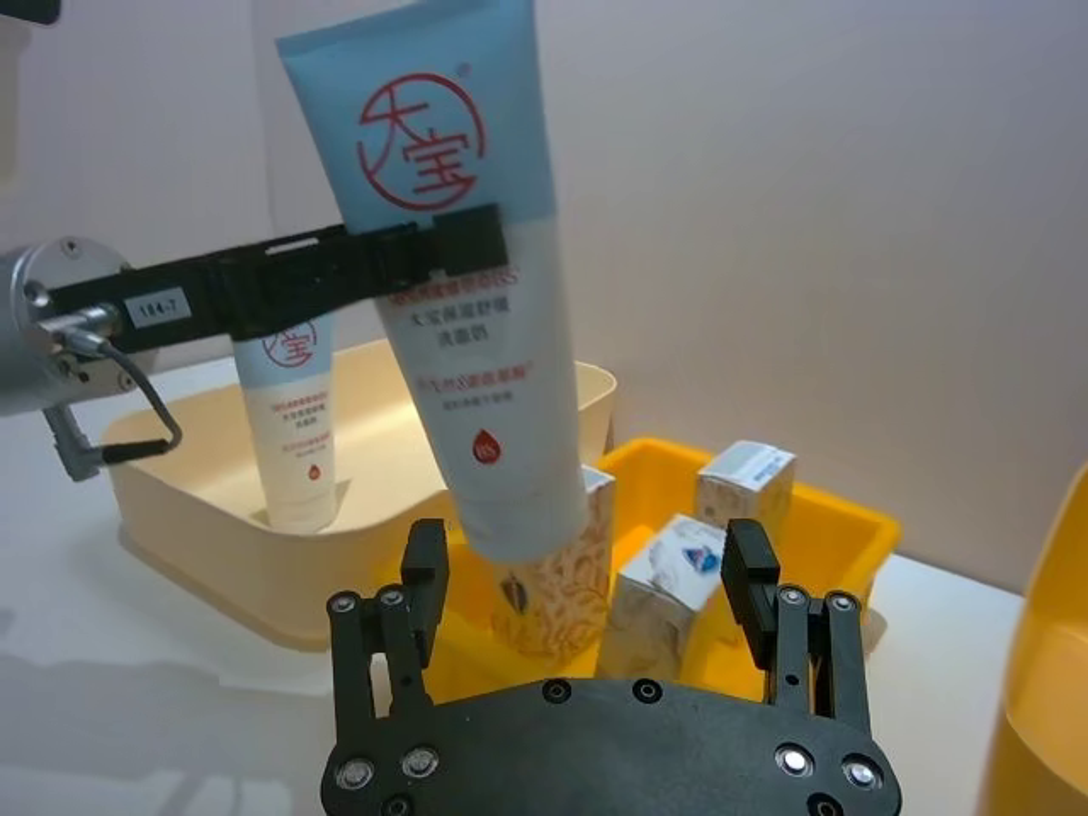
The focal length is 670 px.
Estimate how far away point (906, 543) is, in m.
0.48
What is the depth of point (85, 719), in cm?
32.2
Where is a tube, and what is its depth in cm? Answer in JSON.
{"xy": [284, 369], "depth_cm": 43.7}
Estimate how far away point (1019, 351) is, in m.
0.41
